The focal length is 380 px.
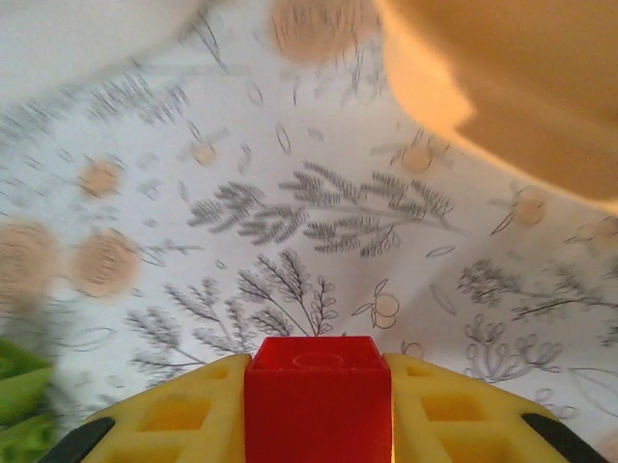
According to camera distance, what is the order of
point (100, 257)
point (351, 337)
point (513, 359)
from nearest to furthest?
point (351, 337), point (513, 359), point (100, 257)

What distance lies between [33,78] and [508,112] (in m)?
0.209

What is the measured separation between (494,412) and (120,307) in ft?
0.479

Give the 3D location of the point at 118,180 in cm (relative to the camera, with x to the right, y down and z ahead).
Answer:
(-8.5, -2.2, 16.4)

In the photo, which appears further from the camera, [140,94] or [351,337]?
[140,94]

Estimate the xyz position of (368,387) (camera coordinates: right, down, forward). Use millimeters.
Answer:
(12, 33, 80)

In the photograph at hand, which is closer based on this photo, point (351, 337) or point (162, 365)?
point (351, 337)

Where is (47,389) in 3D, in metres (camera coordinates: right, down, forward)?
(-0.110, 0.066, 0.155)

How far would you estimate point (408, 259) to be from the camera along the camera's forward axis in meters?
0.149

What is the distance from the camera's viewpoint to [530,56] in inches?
5.92

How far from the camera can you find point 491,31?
6.02 inches

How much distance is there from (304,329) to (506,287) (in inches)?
3.13

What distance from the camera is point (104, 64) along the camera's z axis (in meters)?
0.170

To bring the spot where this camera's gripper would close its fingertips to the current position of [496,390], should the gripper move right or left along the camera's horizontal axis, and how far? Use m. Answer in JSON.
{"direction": "right", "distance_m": 0.034}

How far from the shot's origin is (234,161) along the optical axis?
0.161 meters

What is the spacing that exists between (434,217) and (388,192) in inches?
0.81

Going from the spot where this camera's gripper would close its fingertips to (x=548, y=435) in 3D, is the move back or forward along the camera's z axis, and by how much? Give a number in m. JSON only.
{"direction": "back", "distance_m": 0.037}

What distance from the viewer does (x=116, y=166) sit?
6.51 inches

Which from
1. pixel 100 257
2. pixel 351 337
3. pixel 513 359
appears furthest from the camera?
pixel 100 257

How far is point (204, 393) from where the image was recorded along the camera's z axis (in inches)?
2.82

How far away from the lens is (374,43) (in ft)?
0.530

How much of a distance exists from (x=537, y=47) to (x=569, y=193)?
60mm

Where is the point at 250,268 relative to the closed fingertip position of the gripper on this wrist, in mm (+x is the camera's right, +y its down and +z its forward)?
(-26, -20, 61)

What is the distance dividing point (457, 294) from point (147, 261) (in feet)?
0.417

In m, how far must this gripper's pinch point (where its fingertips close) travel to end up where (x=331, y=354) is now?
0.007

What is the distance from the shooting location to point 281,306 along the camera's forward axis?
0.496ft

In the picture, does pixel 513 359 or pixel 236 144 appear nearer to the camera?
pixel 513 359
